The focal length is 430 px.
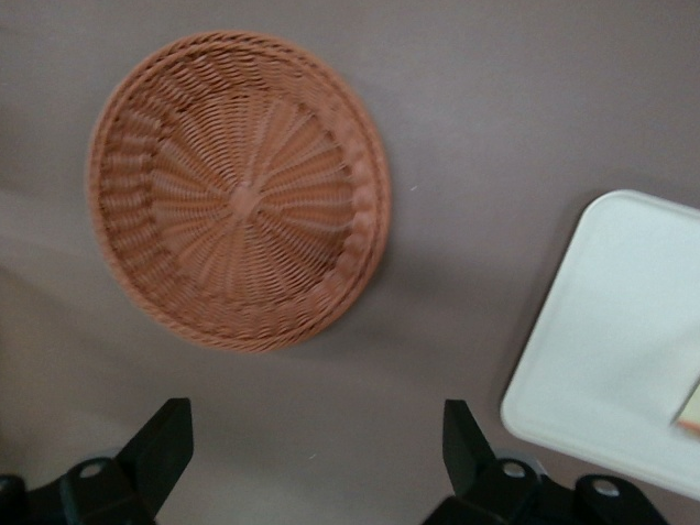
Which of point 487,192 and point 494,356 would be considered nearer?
point 487,192

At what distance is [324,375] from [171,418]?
1.160 ft

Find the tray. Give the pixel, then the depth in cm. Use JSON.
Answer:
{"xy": [625, 350], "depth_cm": 41.6}

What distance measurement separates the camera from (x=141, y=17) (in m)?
0.430

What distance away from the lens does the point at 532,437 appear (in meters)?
0.445

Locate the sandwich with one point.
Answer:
(691, 408)

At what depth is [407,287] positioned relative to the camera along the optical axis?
0.440 meters

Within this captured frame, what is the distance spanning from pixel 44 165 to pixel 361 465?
1.618 feet

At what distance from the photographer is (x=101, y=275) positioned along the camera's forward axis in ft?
1.621

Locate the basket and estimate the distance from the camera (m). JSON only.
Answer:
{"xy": [241, 190], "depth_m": 0.434}

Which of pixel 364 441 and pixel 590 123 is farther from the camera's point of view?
pixel 364 441

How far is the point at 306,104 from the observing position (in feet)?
1.321

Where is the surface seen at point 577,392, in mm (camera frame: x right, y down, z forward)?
(233, 133, 431)

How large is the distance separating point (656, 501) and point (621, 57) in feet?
1.457

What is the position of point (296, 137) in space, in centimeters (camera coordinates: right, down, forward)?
(-5.2, -12.2, 41.8)

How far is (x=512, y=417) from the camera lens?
0.445m

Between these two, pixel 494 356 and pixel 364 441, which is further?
pixel 364 441

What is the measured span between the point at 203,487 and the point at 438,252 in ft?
1.353

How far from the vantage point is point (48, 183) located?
18.95 inches

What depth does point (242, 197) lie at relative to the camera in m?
0.435
